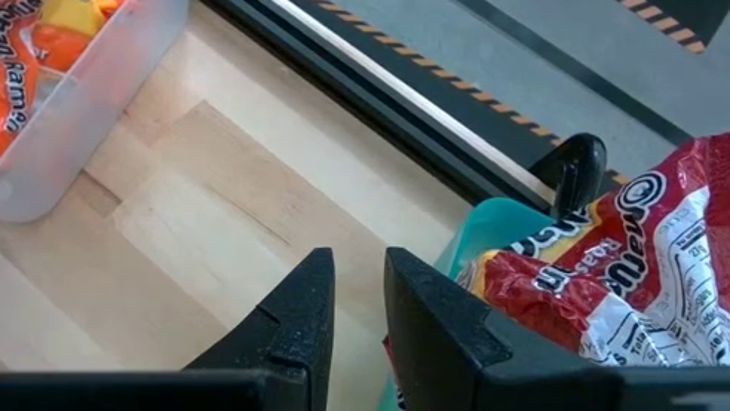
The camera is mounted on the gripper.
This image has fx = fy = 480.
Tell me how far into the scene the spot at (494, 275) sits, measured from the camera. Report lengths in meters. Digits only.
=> 0.134
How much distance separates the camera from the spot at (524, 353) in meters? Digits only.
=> 0.065
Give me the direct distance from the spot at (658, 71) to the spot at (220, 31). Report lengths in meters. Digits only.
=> 1.631
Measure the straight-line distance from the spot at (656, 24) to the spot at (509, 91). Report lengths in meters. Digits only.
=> 0.648
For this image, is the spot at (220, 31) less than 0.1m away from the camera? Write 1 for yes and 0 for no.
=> 0
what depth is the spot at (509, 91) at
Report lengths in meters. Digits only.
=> 1.401
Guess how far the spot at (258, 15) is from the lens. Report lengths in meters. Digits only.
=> 0.288
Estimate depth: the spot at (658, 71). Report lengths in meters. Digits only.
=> 1.553
